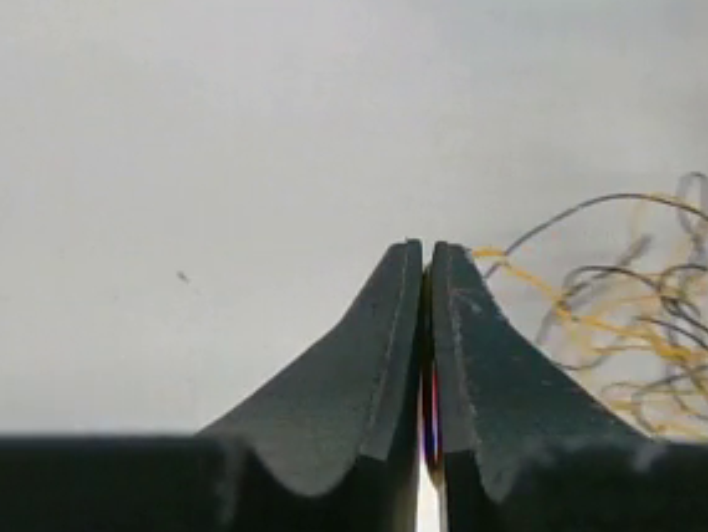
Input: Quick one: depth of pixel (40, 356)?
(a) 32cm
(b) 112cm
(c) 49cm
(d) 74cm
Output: (c)
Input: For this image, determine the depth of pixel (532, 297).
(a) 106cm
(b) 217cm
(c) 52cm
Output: (c)
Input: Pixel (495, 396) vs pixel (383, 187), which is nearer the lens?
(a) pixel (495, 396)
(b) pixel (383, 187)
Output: (a)
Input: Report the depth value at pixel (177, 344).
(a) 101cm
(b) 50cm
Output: (b)
